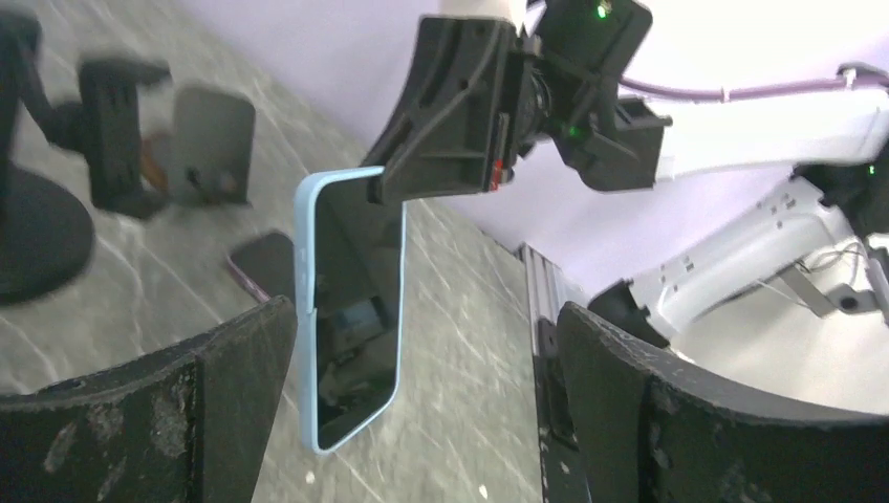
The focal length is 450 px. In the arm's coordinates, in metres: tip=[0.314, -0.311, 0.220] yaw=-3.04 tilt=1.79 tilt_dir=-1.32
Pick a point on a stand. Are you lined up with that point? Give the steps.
Stand: at (47, 231)
Spot straight below the gripper: below the image
Gap right in the image ≈ -0.173 m
Gap up in the image ≈ 0.127 m
Image right, in the arm's axes = (cos(yaw), sin(yaw)) = (cos(-3.04), sin(-3.04)) = (-0.995, -0.101)
Image up, in the arm's axes = (-sin(yaw), cos(yaw)) = (0.101, -0.995)
Move = gap right × image right + gap up × image up = -0.173 × (-0.995, -0.101) + 0.127 × (0.101, -0.995) = (0.185, -0.109) m
Target = tip + move = (0.314, -0.311) + (0.185, -0.109) = (0.499, -0.420) m
Length of the move = √(0.185² + (-0.109)²) = 0.215 m
Lined up (within 0.02 m)? 0.215 ≥ 0.02, so no
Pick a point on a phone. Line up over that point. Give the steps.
Phone: at (350, 230)
Spot straight below the gripper: below the image
Gap right in the image ≈ -0.022 m
Gap up in the image ≈ 0.076 m
Image right, in the arm's axes = (cos(yaw), sin(yaw)) = (cos(-3.04), sin(-3.04)) = (-0.995, -0.101)
Image up, in the arm's axes = (-sin(yaw), cos(yaw)) = (0.101, -0.995)
Move = gap right × image right + gap up × image up = -0.022 × (-0.995, -0.101) + 0.076 × (0.101, -0.995) = (0.030, -0.073) m
Target = tip + move = (0.314, -0.311) + (0.030, -0.073) = (0.344, -0.384) m
Length of the move = √(0.030² + (-0.073)²) = 0.079 m
Lined up to begin with (within 0.02 m)? 0.079 ≥ 0.02, so no
